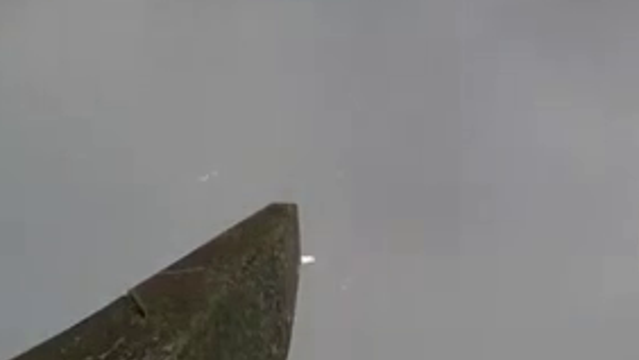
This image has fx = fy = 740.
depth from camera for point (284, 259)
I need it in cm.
~9.5 cm
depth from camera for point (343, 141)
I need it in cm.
~29.7 cm
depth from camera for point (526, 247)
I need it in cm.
~25.9 cm
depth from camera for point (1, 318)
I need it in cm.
~25.9 cm
